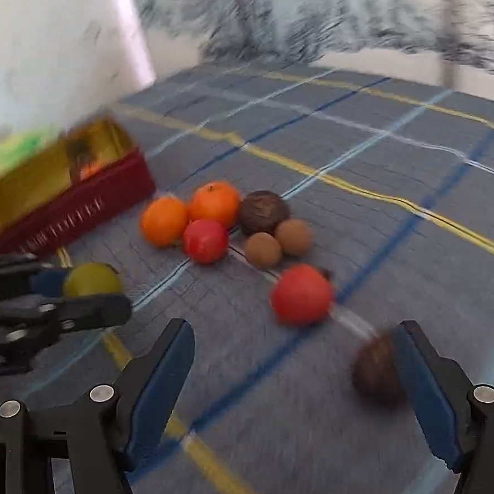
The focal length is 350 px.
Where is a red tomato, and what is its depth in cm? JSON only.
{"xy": [204, 235], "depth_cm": 22.6}
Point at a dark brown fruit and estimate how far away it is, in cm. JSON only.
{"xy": [263, 210], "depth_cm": 24.2}
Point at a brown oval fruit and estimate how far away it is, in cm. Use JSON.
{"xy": [263, 250], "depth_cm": 22.0}
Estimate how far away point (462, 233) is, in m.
0.23
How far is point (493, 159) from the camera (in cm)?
30.1
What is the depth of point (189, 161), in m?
0.36
